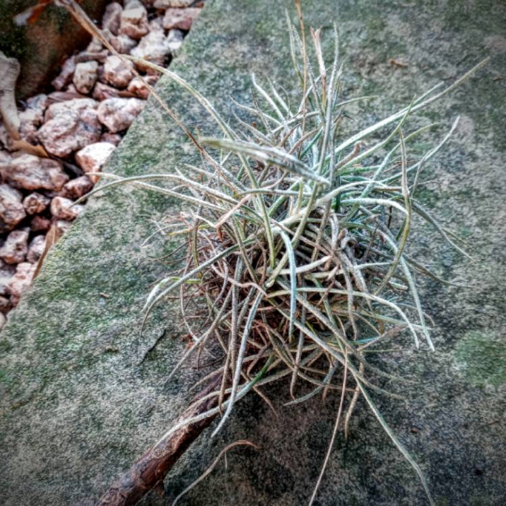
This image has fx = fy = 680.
does the camera sit more than 0.5 metres from point (25, 80) No.
how far is the limestone rock chip at pixel (70, 131) from point (151, 386) in real life 0.121 metres.
Point (220, 39) closer than 0.4 metres to the lens? Yes.
Is it the limestone rock chip at pixel (70, 131) or point (151, 386) that's farther from the camera? The limestone rock chip at pixel (70, 131).
